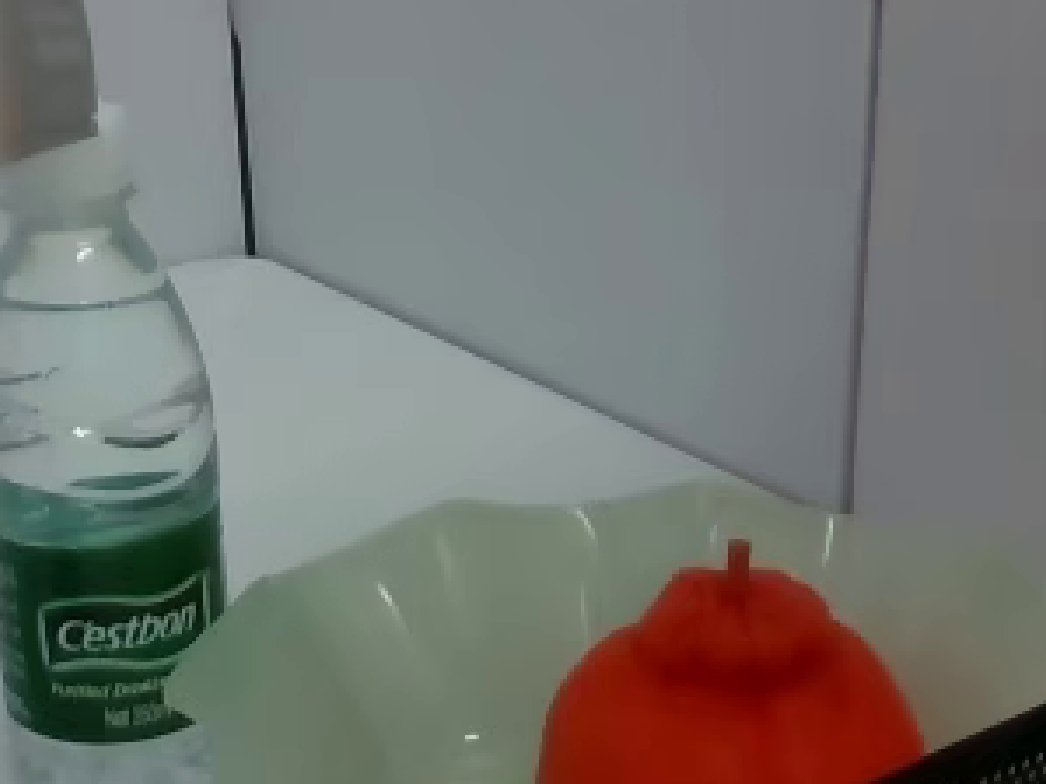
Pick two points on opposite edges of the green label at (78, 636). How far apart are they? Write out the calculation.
True size ≈ 5.3 cm
Edge pixels: (0, 646), (211, 620)
Size in the image = √((211 - 0)² + (646 - 620)²) = 213 px
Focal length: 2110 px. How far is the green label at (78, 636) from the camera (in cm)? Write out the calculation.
Depth = focal length × true size / size in the image = 2110 × 5.3 / 213 = 52.5 cm
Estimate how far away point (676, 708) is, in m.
0.473
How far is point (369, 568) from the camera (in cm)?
55.3
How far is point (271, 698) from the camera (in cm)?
50.8
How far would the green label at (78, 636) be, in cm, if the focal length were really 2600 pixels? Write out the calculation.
Depth = focal length × true size / size in the image = 2600 × 5.3 / 213 = 64.7 cm
